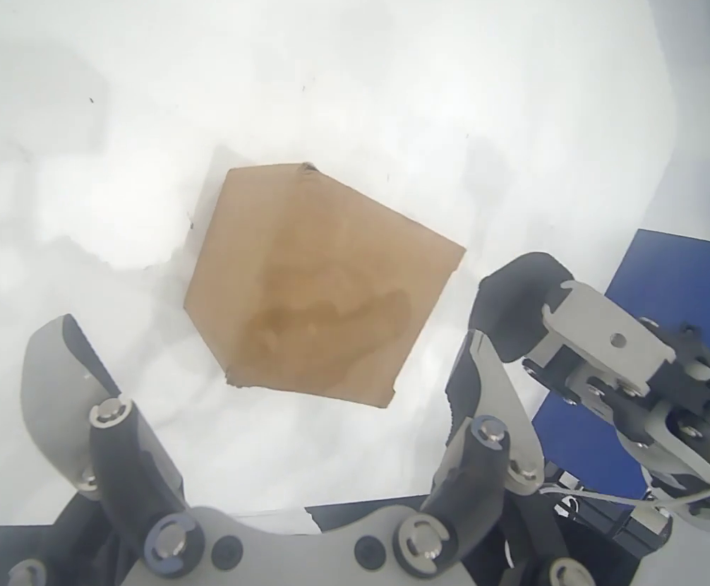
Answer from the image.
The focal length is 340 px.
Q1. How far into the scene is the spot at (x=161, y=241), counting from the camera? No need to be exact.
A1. I'd say 0.16 meters.

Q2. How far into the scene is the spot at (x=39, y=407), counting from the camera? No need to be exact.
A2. I'd say 0.06 meters.

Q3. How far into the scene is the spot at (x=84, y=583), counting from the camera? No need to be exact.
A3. I'd say 0.05 meters.

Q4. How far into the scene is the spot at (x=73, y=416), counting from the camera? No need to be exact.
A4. I'd say 0.06 meters.

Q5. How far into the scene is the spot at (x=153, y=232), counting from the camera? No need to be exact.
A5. I'd say 0.15 meters.

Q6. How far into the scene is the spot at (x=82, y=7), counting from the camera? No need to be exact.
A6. I'd say 0.12 meters.

